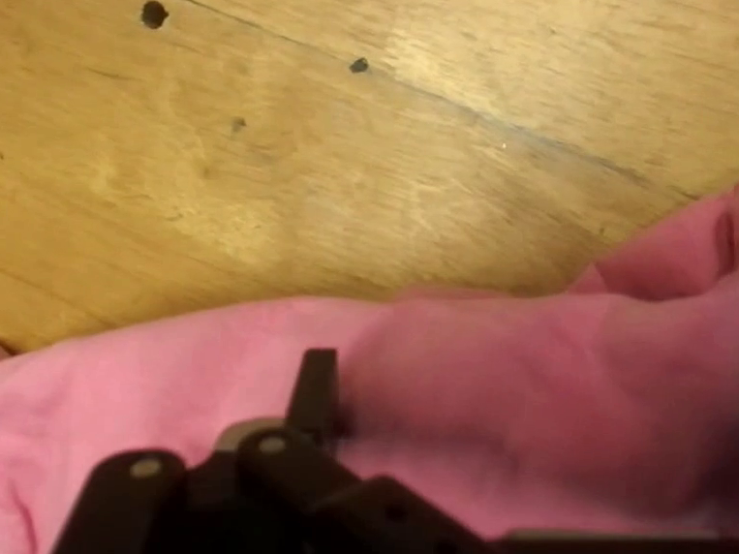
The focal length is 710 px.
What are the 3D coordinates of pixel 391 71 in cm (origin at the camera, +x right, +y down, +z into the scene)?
(0.7, -6.6, 22.9)

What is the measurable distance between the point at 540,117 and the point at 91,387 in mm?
168

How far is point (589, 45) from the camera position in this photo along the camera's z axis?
0.21 m

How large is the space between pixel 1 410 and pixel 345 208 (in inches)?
5.57

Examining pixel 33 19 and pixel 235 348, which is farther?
pixel 33 19

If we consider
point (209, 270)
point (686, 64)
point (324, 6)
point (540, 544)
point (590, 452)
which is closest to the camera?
point (540, 544)

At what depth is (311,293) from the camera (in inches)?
9.82

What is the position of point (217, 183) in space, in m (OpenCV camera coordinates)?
(-0.054, -0.033, 0.254)

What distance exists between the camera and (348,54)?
9.14 inches

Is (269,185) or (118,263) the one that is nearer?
(269,185)

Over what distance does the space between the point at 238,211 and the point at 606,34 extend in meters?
0.13

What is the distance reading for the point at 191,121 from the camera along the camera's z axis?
25.3 cm

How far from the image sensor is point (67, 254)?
277 millimetres

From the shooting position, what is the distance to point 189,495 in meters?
0.11

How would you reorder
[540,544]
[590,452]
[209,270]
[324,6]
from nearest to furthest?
1. [540,544]
2. [590,452]
3. [324,6]
4. [209,270]

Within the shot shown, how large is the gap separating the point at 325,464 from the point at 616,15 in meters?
0.16

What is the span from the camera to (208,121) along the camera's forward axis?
9.88 inches

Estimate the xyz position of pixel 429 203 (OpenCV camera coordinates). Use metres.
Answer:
(0.020, -0.024, 0.232)

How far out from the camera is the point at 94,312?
0.909ft

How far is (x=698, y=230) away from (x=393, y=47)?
0.11m

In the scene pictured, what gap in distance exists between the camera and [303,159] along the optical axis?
0.24m

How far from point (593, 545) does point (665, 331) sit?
7.4 centimetres

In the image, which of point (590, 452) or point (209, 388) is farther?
point (209, 388)
